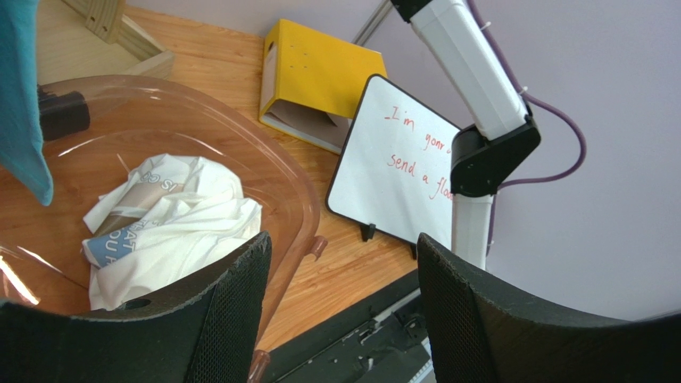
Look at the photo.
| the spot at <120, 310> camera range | 7 centimetres |
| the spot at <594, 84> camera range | 73 centimetres |
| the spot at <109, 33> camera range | 58 centimetres |
